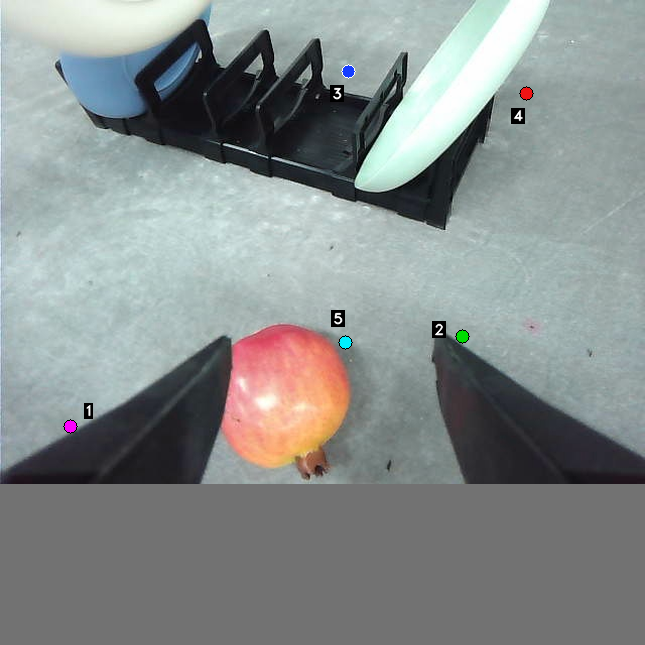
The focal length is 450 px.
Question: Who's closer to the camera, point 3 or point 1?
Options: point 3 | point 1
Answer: point 1

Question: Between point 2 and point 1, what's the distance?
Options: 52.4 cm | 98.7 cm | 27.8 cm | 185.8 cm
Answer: 27.8 cm

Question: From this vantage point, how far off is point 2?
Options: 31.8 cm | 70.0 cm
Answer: 31.8 cm

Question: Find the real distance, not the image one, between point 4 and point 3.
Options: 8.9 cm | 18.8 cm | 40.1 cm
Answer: 18.8 cm

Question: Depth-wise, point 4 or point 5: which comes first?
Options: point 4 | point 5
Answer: point 5

